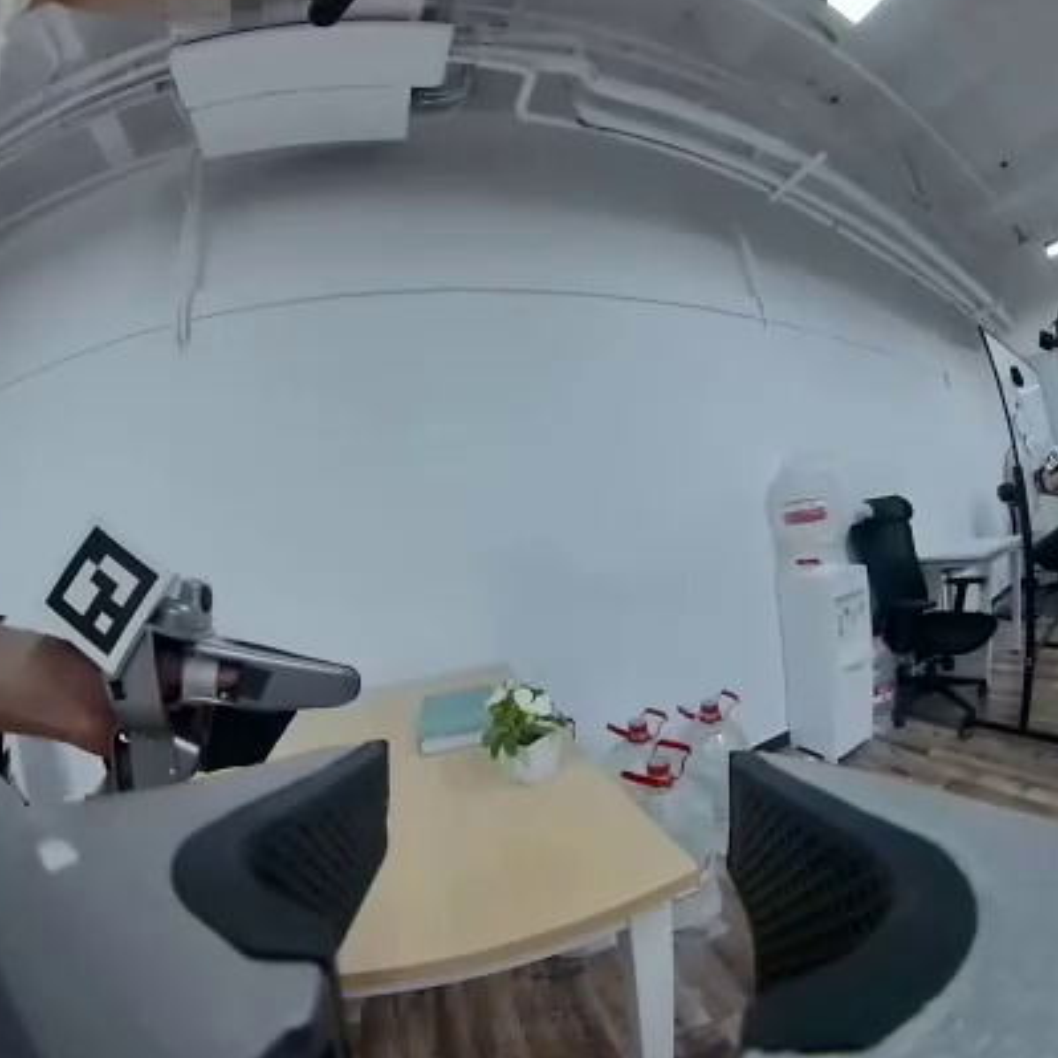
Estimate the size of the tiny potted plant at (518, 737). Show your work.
True size ≈ 11.1 cm
Endpoints: (495, 761), (553, 702)
Apparent size = √((553 − 495)² + (761 − 702)²) = 83 px
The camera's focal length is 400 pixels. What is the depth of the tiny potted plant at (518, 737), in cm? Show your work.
Depth = focal length × true size ÷ apparent size = 400 × 11.1 ÷ 83 = 53.5 cm
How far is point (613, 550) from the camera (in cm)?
140.8
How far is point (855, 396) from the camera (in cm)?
189.0
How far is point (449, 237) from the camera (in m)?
1.26
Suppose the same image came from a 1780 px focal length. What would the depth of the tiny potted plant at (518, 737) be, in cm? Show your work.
Depth = focal length × true size ÷ apparent size = 1780 × 11.1 ÷ 83 = 238.0 cm
